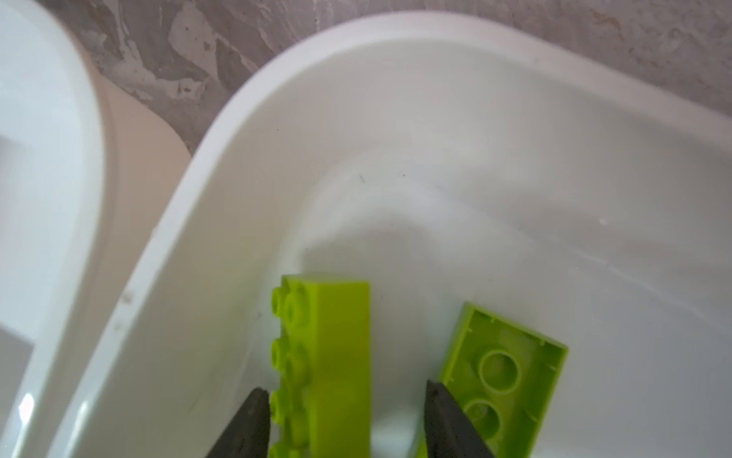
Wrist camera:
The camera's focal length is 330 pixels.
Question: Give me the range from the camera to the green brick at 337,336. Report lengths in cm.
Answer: about 10.0 cm

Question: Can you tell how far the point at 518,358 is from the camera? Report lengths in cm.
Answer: about 11.4 cm

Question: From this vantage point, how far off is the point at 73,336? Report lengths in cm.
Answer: about 7.2 cm

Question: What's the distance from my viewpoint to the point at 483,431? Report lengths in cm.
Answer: about 11.3 cm

